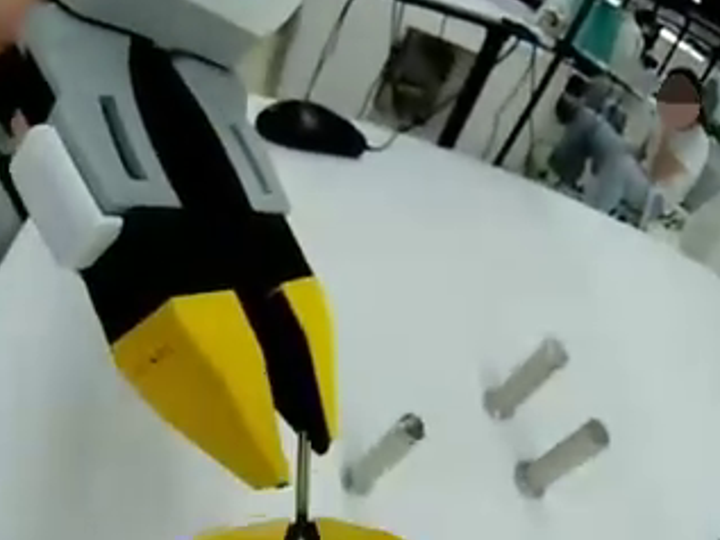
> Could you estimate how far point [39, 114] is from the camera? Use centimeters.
Approximately 9.3 cm.
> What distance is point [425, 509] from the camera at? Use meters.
Approximately 0.233 m.
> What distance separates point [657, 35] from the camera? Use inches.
Approximately 155.9 in.
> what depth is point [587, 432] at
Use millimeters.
Approximately 232 mm.
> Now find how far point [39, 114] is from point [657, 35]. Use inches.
Approximately 223.2 in.
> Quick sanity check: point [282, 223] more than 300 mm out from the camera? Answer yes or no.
No.
